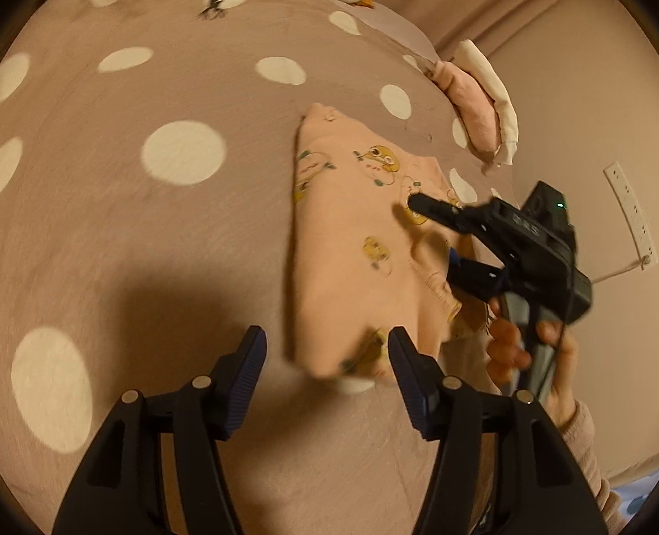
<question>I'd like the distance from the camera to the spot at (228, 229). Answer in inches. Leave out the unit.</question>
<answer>5.6</answer>
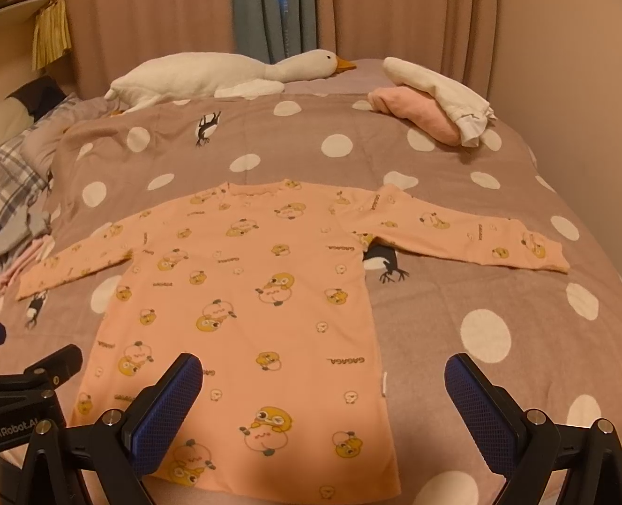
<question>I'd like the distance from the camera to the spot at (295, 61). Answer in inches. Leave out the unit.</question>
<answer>32.5</answer>
